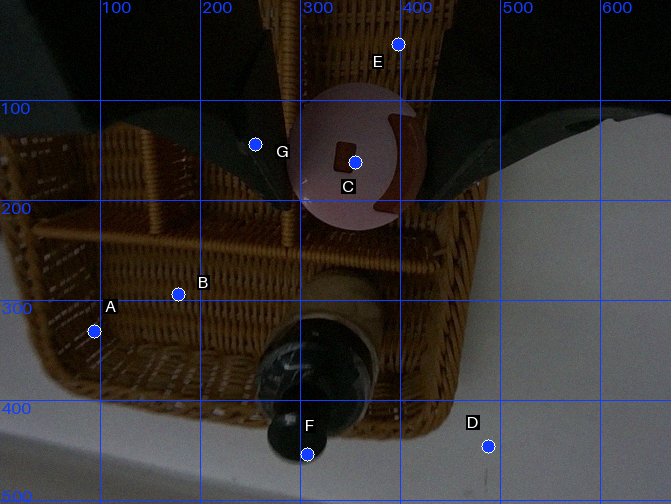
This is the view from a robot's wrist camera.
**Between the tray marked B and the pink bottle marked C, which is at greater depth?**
The tray

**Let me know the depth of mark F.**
About 16.8 cm

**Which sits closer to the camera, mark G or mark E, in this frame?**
Mark G

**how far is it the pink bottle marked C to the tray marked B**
About 24.1 cm

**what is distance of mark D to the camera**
About 33.1 cm

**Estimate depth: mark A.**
About 32.1 cm

